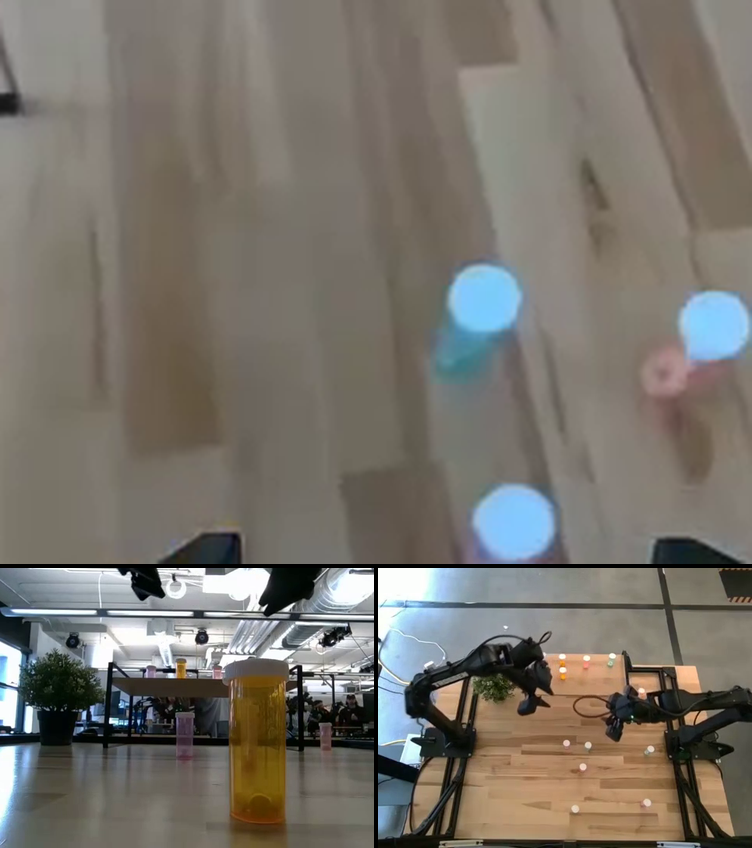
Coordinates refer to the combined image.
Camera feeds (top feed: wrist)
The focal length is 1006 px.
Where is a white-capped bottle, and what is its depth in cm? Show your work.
Position in the image: (508, 525)
Edge pixels: (471, 531), (555, 531)
Apparent size = 555 − 471 = 84 px
Actual size ≈ 2.9 cm
Distance from the camera = focal length × actual size ÷ apparent size = 1006 × 2.9 ÷ 84 = 34.7 cm
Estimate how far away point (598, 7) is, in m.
0.502
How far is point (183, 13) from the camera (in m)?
0.477
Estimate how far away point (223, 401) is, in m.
0.416
